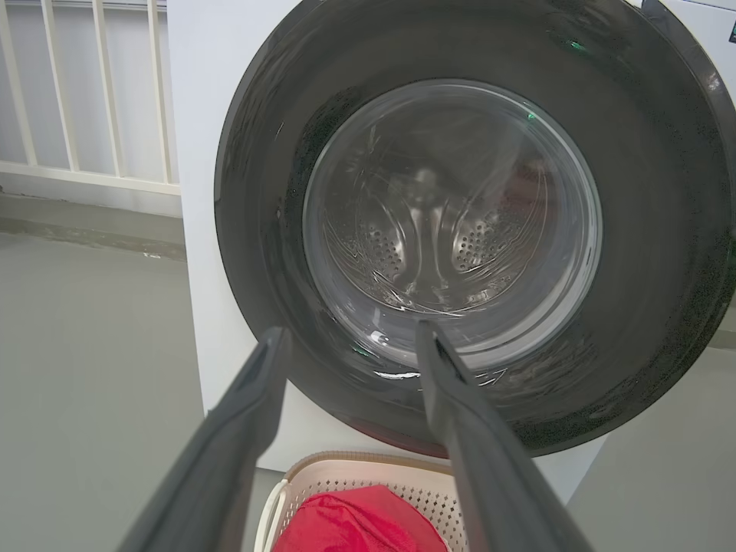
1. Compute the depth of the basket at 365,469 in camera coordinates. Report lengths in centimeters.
50.8 cm
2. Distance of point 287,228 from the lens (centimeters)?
41.1 cm
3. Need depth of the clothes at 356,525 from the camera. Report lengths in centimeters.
42.5 cm
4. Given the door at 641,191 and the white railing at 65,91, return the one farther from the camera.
the white railing
